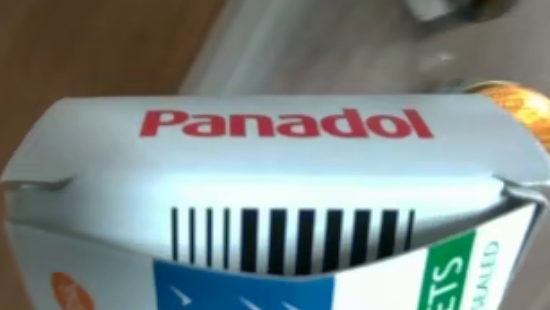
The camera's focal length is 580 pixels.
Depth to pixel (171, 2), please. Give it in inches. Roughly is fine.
10 in
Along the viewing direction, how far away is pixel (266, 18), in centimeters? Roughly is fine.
25 cm
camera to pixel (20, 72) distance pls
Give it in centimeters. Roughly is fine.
26 cm
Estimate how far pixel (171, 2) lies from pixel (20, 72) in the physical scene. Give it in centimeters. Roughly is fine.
7 cm
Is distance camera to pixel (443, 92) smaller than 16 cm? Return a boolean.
false
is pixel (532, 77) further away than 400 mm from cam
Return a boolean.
false
